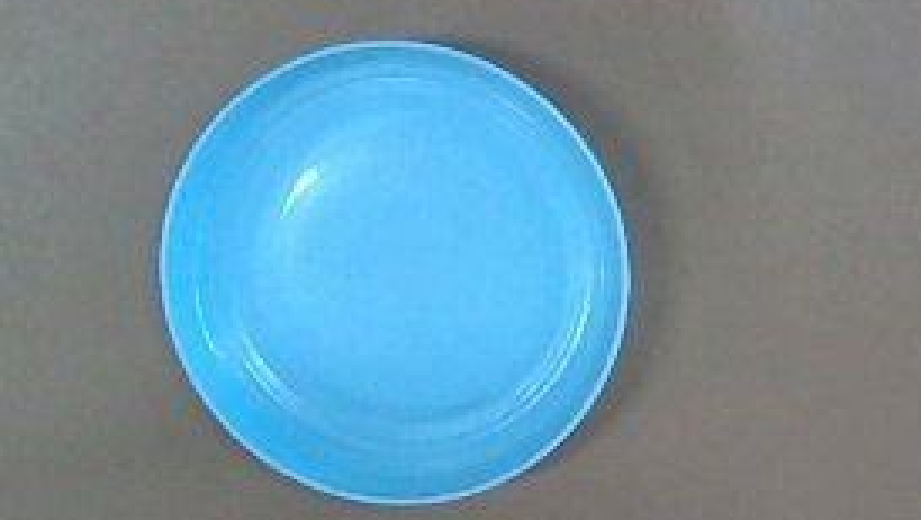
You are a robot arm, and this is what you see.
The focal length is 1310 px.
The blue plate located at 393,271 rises 21 millimeters from the work surface.
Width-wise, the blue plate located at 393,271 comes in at 196 millimeters.
